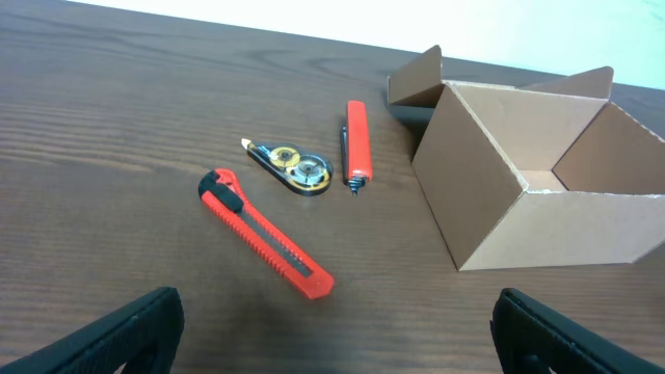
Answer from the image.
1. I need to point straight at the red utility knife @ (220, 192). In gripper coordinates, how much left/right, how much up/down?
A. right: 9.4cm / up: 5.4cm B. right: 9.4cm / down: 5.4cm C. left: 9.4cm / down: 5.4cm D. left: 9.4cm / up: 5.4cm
C.
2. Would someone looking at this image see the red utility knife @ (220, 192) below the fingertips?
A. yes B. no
B.
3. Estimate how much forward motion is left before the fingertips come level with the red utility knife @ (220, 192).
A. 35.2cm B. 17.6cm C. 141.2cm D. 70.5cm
B.
